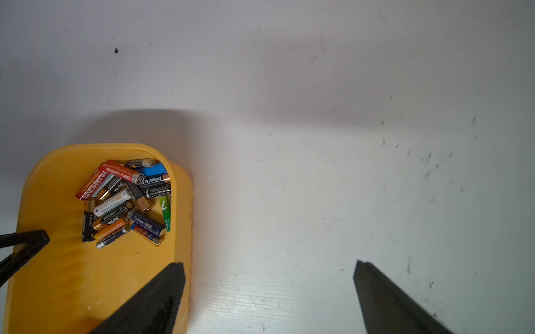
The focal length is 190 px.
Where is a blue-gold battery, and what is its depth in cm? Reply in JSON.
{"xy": [145, 221], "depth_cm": 23.7}
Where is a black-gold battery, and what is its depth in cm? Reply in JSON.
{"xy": [160, 190], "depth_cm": 23.9}
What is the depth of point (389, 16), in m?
0.264
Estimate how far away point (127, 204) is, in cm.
24.3
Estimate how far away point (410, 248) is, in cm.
23.6
